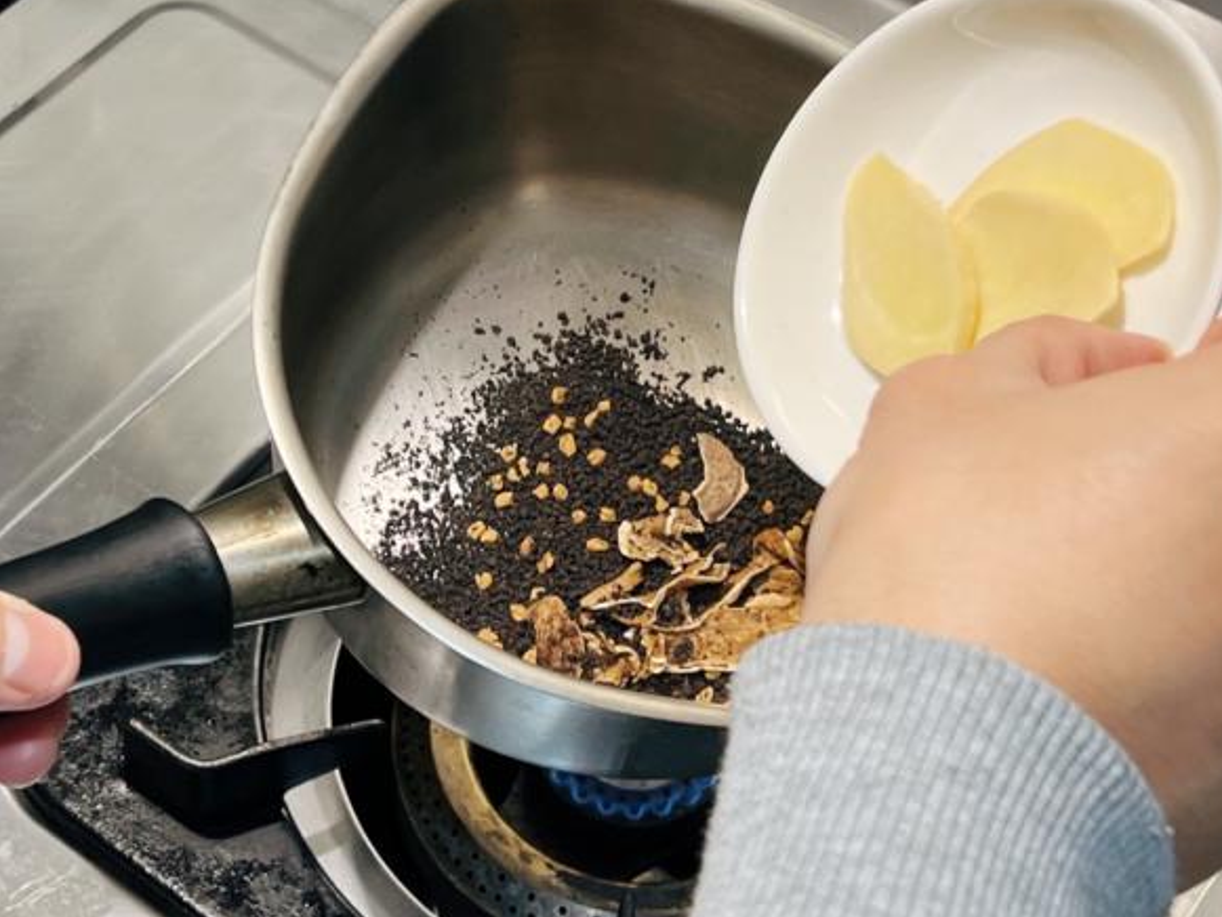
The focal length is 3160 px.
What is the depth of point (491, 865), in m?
0.68
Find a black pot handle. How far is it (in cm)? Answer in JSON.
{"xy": [70, 579], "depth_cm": 62.3}
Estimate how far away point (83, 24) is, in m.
0.82
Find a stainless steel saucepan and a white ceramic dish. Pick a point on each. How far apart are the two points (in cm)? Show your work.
Stainless steel saucepan: at (383, 337), depth ≈ 75.6 cm
White ceramic dish: at (947, 141), depth ≈ 69.4 cm
Gap in the image plane ≈ 13.0 cm
Depth gap = 75.6 - 69.4 = 6.2 cm
Distance = √(gap in the image plane² + depth gap²) = √(13.0² + 6.2²) = 14.4 cm
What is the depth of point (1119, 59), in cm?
67.6
